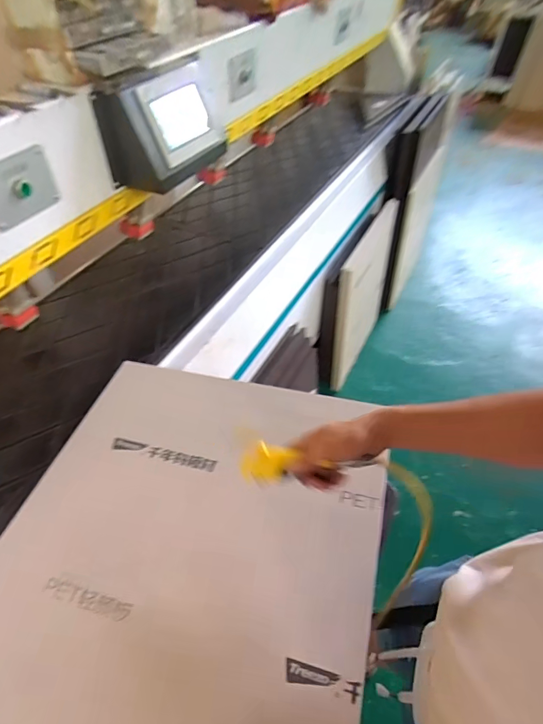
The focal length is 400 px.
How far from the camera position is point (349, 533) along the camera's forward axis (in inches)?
24.58

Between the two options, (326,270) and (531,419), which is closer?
(531,419)

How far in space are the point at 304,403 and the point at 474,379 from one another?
1.716m

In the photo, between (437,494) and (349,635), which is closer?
(349,635)

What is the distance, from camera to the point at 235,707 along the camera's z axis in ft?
1.500

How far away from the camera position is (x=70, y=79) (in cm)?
82.2

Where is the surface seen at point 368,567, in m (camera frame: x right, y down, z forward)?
(0.147, 0.316, 0.586)

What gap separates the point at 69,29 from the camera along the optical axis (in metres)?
0.812

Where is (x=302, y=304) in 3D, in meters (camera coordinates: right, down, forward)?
(0.115, -0.210, 1.636)

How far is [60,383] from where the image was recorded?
1.030 meters

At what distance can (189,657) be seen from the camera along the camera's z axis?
1.645 ft

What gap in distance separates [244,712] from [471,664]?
0.975 feet

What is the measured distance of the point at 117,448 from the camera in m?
0.746

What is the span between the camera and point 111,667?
0.490 meters

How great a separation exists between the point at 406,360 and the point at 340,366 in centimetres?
38.1

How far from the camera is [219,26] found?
1190 mm

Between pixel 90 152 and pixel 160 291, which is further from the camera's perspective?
pixel 160 291

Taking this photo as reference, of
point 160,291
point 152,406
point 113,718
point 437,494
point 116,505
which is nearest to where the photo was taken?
point 113,718

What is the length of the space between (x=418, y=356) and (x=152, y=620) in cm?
202.3

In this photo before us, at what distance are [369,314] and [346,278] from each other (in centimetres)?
40.8

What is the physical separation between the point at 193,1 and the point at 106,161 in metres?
0.503

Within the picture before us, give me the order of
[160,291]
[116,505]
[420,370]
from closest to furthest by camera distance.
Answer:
[116,505], [160,291], [420,370]

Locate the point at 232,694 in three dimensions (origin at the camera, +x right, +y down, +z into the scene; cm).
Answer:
(-5.1, 43.6, 46.8)
